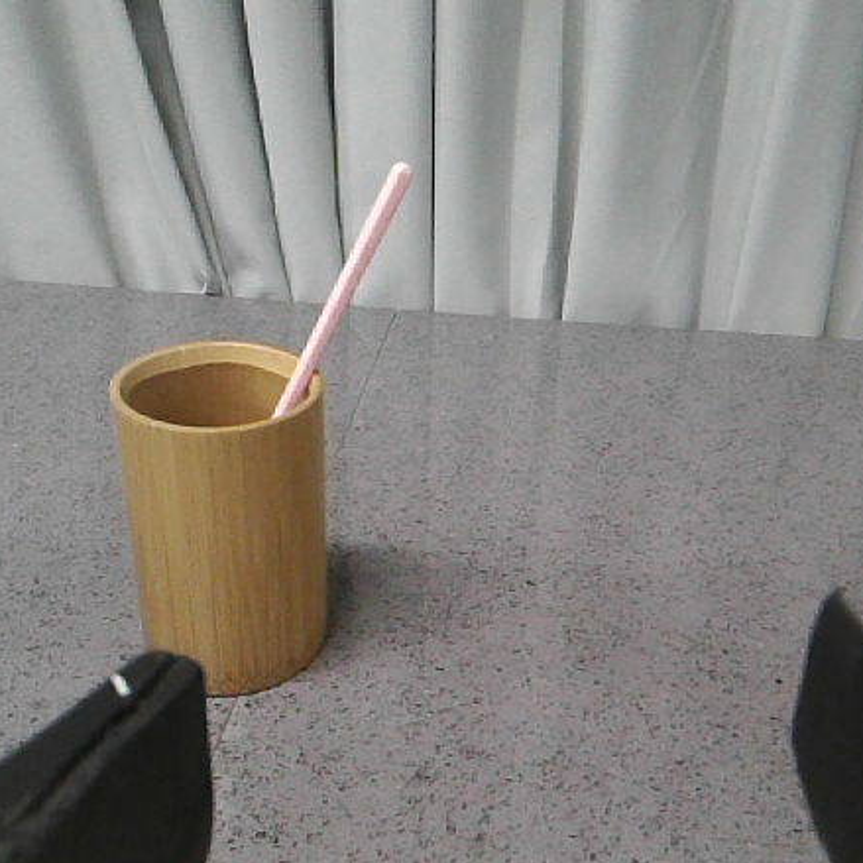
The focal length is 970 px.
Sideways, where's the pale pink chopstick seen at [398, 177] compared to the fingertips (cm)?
3.6 cm to the left
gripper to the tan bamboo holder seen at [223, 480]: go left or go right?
left
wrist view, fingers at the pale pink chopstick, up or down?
up
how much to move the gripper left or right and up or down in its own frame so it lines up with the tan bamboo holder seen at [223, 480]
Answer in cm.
10.1 cm to the left / 6.9 cm down
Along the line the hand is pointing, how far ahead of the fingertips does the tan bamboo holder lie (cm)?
24.0 cm
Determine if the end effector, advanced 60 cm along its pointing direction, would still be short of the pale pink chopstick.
no
